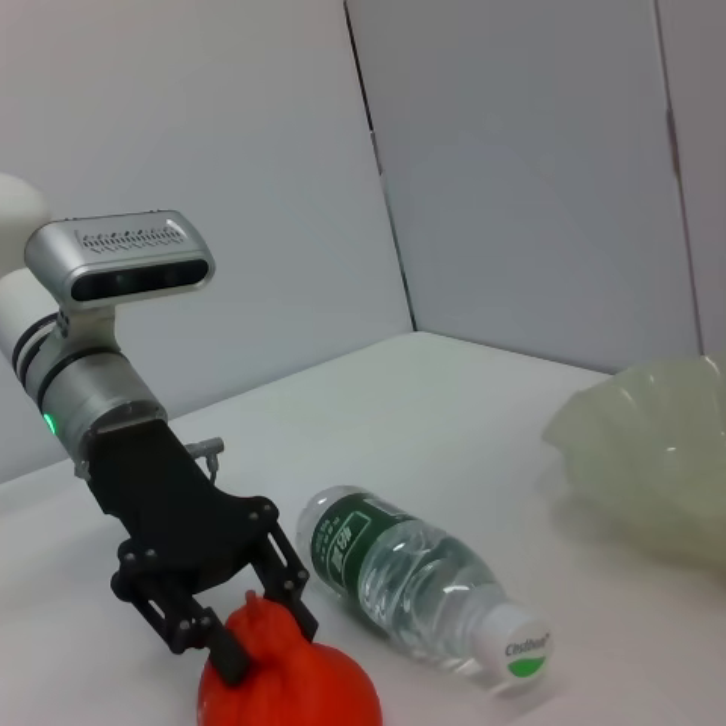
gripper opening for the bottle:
2.4 inches.
